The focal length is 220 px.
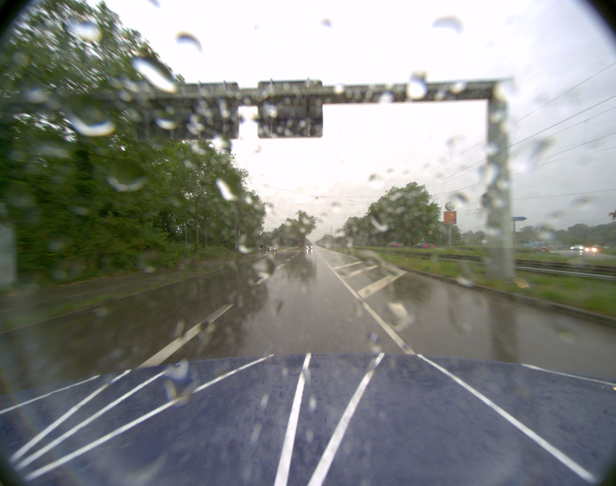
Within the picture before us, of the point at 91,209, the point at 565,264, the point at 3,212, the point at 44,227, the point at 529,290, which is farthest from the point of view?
the point at 565,264

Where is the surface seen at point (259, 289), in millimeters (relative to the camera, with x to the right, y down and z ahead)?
(-1849, 1664, 8077)

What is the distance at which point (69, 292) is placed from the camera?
301 inches

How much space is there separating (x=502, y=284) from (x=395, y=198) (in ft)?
192

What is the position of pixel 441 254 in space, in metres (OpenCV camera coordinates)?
(13.81, 0.97, 22.54)

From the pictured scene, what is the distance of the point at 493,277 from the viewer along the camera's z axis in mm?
6639

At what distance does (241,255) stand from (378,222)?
5189 cm

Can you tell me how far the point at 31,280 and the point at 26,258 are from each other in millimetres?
1732

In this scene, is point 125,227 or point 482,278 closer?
point 482,278

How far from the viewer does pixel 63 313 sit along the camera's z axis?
515 cm

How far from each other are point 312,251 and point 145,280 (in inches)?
2526

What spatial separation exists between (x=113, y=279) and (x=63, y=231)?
2846 mm

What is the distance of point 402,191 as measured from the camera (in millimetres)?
59897

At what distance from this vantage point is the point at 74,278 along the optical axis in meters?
8.99

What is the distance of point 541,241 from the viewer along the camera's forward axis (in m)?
24.8

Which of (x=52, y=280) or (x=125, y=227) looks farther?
(x=125, y=227)

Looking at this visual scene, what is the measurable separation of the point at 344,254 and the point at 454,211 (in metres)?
13.4

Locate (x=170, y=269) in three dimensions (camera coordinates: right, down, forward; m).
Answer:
(-9.13, 1.56, 14.20)

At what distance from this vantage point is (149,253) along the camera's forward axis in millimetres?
13815

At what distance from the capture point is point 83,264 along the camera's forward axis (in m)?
9.51

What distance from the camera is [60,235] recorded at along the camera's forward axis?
9.63 meters

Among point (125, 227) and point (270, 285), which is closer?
point (270, 285)

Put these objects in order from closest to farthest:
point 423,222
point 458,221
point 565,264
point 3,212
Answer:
point 3,212
point 565,264
point 458,221
point 423,222
